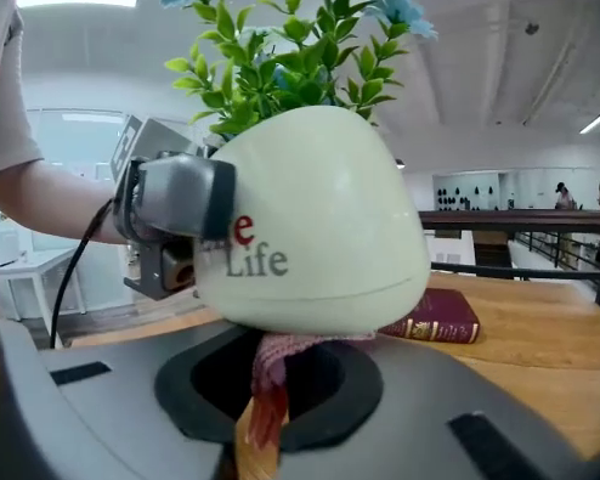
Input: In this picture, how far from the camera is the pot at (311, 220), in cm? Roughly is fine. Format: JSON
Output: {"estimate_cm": 7}
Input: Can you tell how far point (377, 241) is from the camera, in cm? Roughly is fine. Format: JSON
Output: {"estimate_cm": 7}
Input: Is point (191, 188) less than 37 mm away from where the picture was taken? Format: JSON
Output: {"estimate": false}
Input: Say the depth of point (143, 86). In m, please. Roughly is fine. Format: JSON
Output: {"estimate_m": 1.30}
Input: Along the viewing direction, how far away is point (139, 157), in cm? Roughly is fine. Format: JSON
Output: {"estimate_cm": 10}
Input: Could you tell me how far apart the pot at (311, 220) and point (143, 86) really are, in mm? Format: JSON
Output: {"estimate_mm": 2880}
